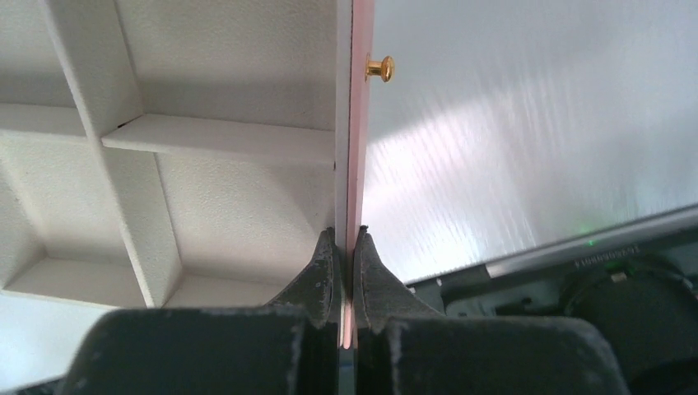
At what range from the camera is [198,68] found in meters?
0.121

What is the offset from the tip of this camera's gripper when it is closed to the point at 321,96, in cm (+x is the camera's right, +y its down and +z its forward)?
(-0.9, -5.1, -2.9)

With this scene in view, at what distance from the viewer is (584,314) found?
0.188 meters

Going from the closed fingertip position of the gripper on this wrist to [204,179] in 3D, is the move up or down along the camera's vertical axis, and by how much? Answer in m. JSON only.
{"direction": "up", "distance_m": 0.024}

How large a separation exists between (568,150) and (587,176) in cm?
2.0

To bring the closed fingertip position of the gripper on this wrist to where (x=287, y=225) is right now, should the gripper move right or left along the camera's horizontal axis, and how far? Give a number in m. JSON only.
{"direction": "left", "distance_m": 0.025}

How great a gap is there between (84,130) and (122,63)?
2.7cm

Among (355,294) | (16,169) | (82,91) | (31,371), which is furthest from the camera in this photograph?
(31,371)

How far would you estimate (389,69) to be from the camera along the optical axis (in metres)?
0.108

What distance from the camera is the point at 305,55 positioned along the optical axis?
115 millimetres

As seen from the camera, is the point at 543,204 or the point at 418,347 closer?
the point at 418,347

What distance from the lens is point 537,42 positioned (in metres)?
0.155

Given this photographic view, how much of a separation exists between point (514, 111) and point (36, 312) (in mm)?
393

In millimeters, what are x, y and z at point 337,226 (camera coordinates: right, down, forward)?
(-5, 9, 114)

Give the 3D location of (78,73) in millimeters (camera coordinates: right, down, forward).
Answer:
(-82, -37, 106)

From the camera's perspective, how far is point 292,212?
0.474 ft

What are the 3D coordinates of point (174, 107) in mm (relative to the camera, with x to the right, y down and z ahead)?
(-65, -33, 129)

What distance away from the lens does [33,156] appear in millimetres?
146

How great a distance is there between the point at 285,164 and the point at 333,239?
36 mm

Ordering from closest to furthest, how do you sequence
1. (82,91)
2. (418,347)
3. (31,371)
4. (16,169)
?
(418,347) → (82,91) → (16,169) → (31,371)

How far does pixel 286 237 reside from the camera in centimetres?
15.2

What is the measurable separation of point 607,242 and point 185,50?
231 millimetres

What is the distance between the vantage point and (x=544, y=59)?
0.159 meters

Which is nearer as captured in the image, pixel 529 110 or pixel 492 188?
pixel 529 110

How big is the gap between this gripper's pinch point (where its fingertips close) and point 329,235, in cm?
1.4

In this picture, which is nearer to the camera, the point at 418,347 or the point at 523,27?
the point at 418,347

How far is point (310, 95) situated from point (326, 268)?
58mm
